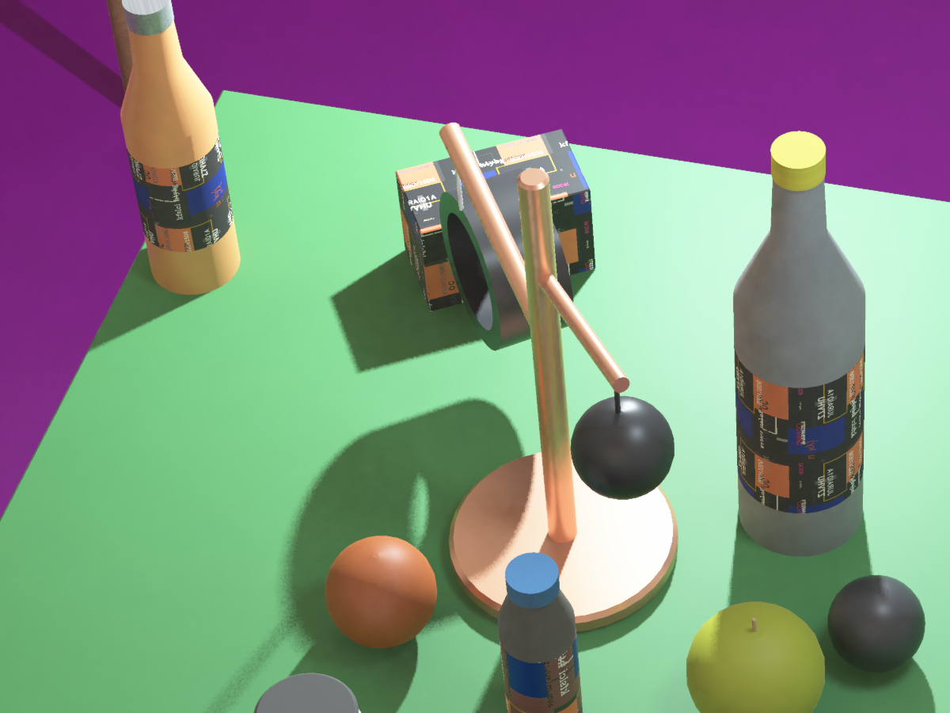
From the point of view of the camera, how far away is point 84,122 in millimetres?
3335

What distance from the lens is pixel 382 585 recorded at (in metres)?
1.979

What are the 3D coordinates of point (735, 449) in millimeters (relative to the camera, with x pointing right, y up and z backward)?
(162, -58, -2113)

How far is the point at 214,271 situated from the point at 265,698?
1.606 feet

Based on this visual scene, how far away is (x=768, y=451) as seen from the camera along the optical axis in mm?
1990

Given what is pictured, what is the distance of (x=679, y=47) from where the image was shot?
10.978 ft

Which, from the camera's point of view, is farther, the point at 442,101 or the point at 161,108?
the point at 442,101

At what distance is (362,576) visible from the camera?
1.982m

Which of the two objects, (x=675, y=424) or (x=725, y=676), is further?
(x=675, y=424)

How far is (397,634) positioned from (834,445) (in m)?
0.280

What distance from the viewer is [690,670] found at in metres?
1.934

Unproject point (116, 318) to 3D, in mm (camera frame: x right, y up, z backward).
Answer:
(-236, 25, -2233)

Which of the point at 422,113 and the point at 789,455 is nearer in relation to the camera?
the point at 789,455

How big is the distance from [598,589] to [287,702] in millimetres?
282

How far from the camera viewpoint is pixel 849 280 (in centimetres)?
191.9

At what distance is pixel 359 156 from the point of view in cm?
232.4

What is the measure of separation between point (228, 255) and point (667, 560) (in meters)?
0.391
